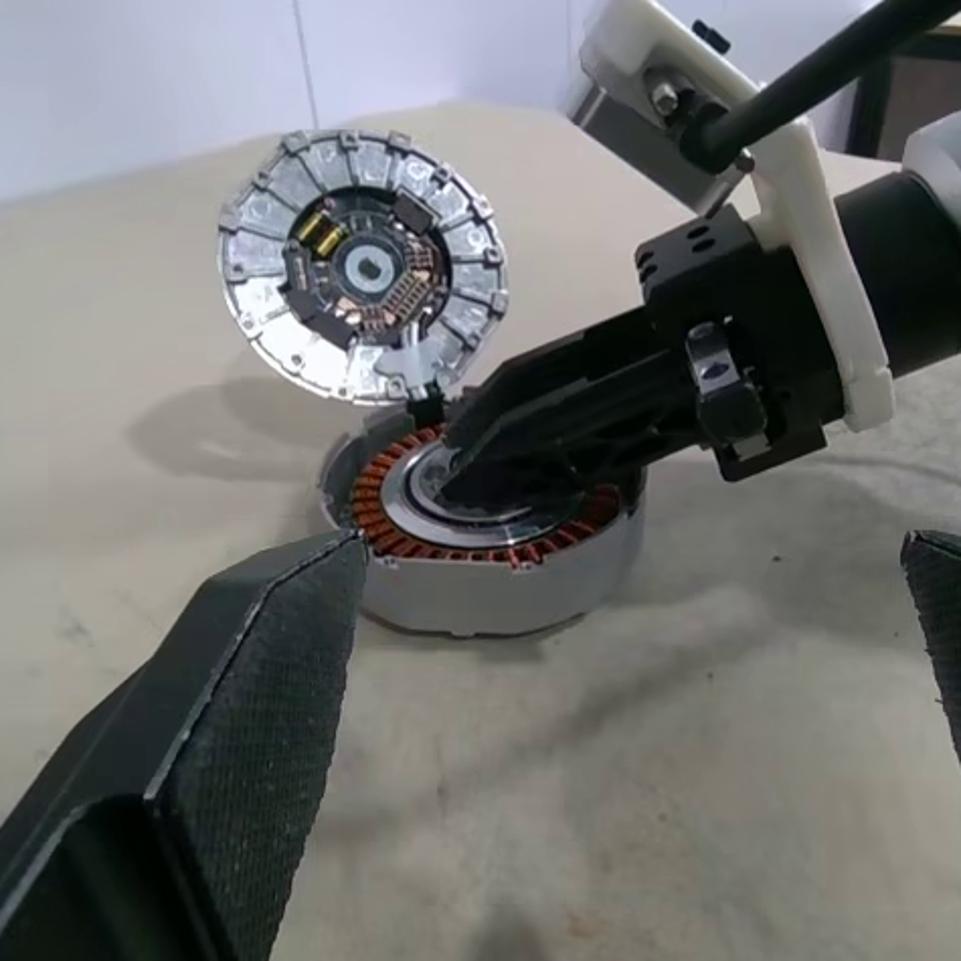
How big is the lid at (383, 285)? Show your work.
Actual size ≈ 8.5 cm
Edge pixels: (255, 174), (470, 361)
Size in the image = √((470 - 255)² + (361 - 174)²) = 285 px
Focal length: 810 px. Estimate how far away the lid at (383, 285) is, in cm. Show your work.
Distance = focal length × actual size / size in the image = 810 × 8.5 / 285 = 24.2 cm
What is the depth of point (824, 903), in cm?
14.8
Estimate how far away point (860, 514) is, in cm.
24.6
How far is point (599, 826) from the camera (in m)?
0.161
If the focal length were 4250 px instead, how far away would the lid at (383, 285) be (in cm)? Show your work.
Distance = focal length × actual size / size in the image = 4250 × 8.5 / 285 = 126.8 cm
